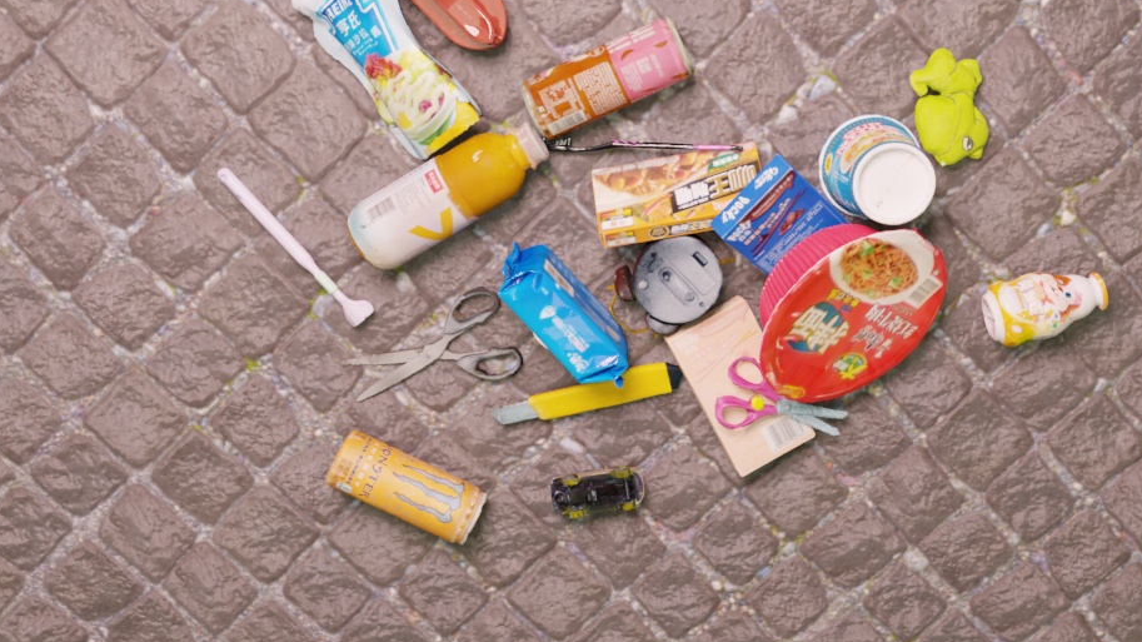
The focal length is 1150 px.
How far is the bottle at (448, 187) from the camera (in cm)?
103.4
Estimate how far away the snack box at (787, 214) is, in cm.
102.3
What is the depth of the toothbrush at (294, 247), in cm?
106.9
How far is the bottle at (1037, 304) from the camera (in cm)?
107.2
